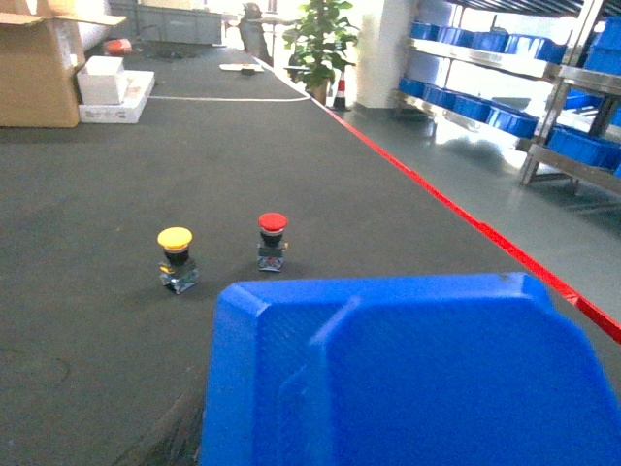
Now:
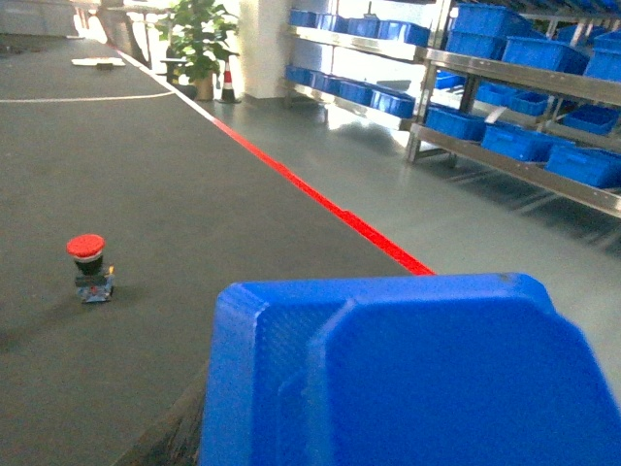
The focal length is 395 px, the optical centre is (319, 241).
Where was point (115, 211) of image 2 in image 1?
[274, 197]
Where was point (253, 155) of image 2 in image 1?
[388, 161]
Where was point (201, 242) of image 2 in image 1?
[350, 233]
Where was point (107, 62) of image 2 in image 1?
[249, 68]
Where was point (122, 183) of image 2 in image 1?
[276, 175]
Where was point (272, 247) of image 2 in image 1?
[415, 246]
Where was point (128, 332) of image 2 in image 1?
hidden
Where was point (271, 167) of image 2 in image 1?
[405, 173]
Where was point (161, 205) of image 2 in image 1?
[311, 197]
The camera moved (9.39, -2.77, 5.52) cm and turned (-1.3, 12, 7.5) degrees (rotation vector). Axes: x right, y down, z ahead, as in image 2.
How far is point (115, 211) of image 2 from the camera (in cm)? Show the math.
Same point in image 1: (274, 197)
Lens distortion: small
With the camera's turn undone = (274, 197) rotated by (1.3, -12, -7.5) degrees = (180, 198)
Shift in x = 180 − 115 = 65 px
Pixels from centre = 180 − 319 = -139 px
Depth = (focal length × move right − pixels from centre × move ahead) / shift = (395 × 9.39 − (-139) × 5.52) / 65 = (3709.05 − (-767.28)) / 65 = 4476.33 / 65 = 68.9 cm
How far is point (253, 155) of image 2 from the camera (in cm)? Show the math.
Same point in image 1: (388, 161)
Lens distortion: small
With the camera's turn undone = (388, 161) rotated by (1.3, -12, -7.5) degrees = (293, 150)
Shift in x = 293 − 253 = 40 px
Pixels from centre = 293 − 319 = -26 px
Depth = (focal length × move right − pixels from centre × move ahead) / shift = (395 × 9.39 − (-26) × 5.52) / 40 = (3709.05 − (-143.52)) / 40 = 3852.57 / 40 = 96.3 cm
